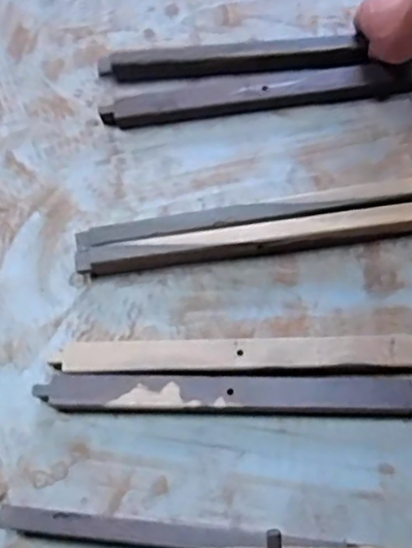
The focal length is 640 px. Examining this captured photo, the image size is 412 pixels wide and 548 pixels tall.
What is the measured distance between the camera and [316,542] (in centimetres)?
51.5

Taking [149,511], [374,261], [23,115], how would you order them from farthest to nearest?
[23,115]
[374,261]
[149,511]

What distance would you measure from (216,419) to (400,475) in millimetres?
174

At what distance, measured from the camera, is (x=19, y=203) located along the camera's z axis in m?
0.713

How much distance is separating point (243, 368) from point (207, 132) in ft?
0.893

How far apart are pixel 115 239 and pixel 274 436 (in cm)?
24.6

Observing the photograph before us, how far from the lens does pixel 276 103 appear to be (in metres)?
0.702

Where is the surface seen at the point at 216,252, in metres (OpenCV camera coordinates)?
(0.013, -0.020, 0.636)

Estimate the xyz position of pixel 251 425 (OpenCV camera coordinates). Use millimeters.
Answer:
(44, 141, 585)

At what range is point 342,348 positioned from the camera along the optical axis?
57.8cm

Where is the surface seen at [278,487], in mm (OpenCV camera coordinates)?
(66, 190, 557)

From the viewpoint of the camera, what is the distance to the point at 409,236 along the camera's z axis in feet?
2.068

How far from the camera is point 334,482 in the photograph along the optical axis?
55.0 centimetres

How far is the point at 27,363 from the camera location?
640 millimetres

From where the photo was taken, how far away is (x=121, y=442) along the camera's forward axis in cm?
59.6

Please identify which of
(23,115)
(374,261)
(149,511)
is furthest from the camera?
(23,115)

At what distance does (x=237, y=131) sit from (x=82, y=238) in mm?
202

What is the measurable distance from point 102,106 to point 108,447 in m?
0.366

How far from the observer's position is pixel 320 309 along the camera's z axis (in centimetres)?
61.5

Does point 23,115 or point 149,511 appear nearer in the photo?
point 149,511

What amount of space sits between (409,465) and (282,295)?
0.198m

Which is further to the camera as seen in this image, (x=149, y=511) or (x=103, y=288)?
(x=103, y=288)
